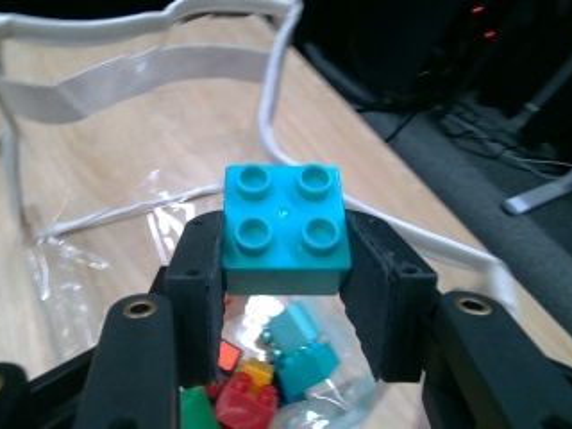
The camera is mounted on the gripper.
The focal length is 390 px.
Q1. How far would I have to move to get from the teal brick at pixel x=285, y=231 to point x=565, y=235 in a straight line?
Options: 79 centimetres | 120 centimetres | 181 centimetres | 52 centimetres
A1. 181 centimetres

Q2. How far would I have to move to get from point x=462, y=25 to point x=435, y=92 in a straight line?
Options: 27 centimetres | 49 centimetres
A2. 27 centimetres

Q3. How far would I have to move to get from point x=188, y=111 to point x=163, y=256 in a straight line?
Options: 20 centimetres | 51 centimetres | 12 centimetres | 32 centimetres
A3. 20 centimetres

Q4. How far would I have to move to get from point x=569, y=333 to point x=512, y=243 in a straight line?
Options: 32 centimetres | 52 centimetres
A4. 32 centimetres

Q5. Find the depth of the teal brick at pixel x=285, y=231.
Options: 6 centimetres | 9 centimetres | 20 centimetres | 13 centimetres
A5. 9 centimetres

